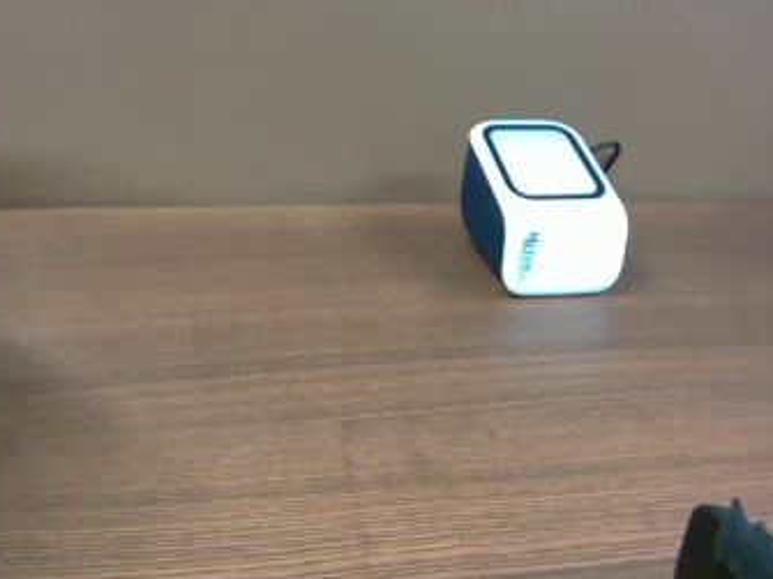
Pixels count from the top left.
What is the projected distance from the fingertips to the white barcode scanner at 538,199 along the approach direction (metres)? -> 0.406 metres
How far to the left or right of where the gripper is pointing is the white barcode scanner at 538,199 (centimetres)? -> Right: 15.6 centimetres
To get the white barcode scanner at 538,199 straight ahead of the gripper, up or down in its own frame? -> Down
